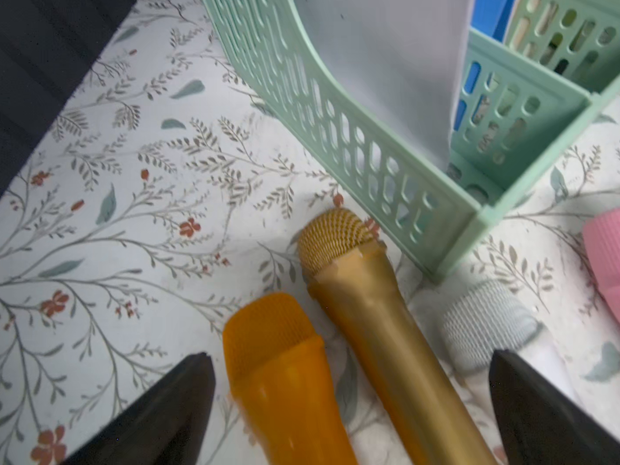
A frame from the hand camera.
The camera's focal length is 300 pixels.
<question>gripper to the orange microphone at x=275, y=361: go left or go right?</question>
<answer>Left</answer>
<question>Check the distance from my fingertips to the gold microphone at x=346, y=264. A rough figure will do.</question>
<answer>6 cm</answer>
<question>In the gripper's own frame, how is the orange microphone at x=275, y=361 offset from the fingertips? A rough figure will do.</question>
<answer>Left: 3 cm, then down: 3 cm, then forward: 2 cm</answer>
